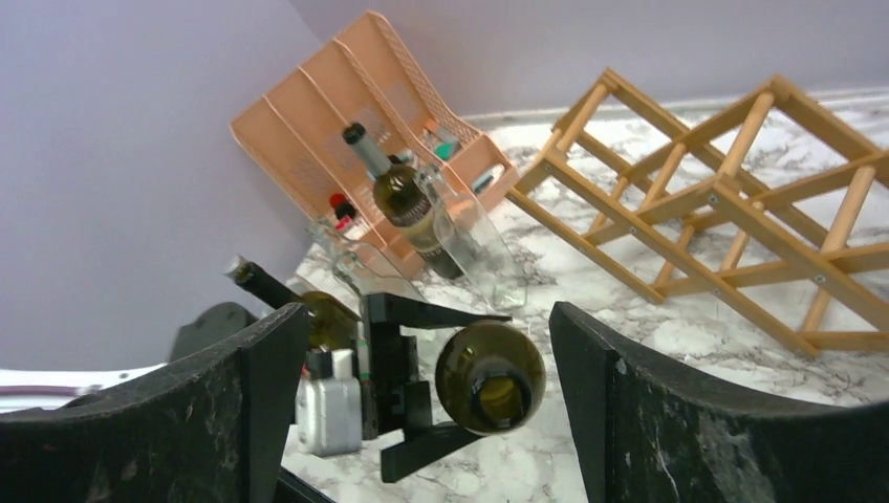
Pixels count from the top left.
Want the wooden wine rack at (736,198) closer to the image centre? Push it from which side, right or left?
Right
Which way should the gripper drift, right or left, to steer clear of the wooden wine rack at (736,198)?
Left
